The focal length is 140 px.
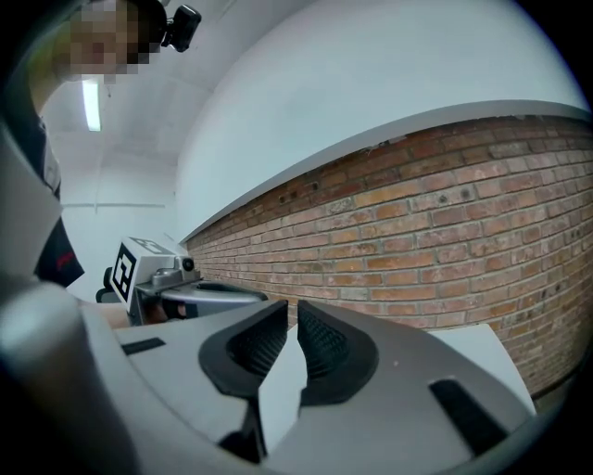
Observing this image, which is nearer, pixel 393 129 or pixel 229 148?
pixel 393 129

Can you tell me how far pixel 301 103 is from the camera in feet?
1.433

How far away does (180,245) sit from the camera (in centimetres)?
196.6

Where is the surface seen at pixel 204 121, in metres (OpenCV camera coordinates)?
(-1.024, -1.241, 1.146)

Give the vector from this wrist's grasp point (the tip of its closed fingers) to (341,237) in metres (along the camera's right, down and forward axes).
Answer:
(0.184, -0.036, 0.429)

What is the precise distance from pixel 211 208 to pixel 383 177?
3.451 feet

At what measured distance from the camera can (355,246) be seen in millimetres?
502

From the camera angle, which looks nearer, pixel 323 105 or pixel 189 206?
pixel 323 105

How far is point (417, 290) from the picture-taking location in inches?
14.49

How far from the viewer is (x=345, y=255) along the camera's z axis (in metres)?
0.527

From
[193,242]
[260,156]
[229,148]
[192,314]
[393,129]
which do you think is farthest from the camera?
[193,242]

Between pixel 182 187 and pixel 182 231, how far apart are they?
1.982 ft

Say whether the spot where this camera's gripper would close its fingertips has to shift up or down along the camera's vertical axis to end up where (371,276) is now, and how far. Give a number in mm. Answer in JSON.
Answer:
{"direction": "down", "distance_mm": 106}

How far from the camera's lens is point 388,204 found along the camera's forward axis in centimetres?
42.6

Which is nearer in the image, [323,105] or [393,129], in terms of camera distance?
[393,129]

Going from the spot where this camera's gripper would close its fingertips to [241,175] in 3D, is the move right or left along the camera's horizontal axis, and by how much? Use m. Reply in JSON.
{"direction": "left", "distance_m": 0.281}

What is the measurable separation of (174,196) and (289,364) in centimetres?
293.1

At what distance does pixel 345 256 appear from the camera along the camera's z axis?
0.527 m

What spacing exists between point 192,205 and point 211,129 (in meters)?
0.779

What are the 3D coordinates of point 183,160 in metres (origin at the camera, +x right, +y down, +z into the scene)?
(-1.715, -1.121, 1.655)

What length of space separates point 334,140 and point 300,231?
1.310 ft

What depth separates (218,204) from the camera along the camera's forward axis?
33.73 inches

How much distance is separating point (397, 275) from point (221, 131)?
1.356 meters

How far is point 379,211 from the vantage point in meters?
0.447

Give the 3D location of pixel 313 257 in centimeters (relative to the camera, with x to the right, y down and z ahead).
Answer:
(7.6, 10.6, 61.2)

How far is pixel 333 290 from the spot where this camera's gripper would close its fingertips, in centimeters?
51.5

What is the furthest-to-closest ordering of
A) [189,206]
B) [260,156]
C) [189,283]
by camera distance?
[189,206] → [260,156] → [189,283]
